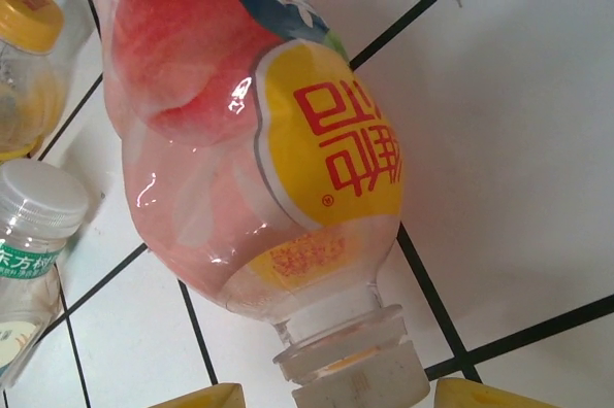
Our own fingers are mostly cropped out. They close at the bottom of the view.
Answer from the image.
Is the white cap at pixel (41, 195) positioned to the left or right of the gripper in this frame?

Left, no doubt.

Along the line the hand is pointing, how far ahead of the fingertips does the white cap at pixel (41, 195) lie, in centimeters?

Close to 11.4 cm.

